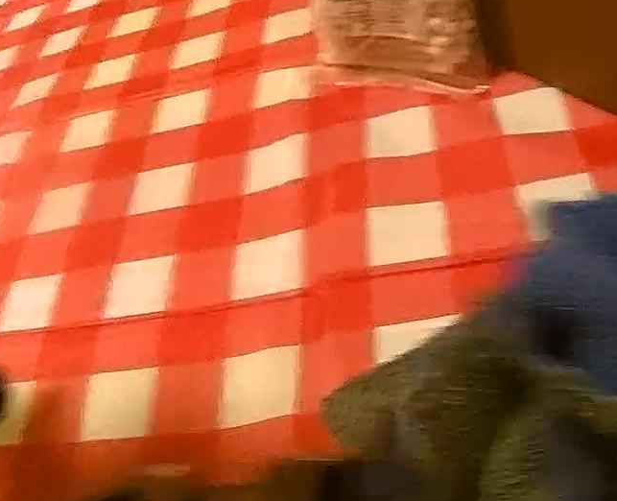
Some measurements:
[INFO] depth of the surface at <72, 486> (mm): 224
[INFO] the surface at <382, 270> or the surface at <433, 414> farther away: surface at <382, 270>
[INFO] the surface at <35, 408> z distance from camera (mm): 250
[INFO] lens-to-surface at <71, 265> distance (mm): 295
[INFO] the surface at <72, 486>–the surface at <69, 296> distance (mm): 85
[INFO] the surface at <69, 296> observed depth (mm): 284
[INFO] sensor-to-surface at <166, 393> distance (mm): 238
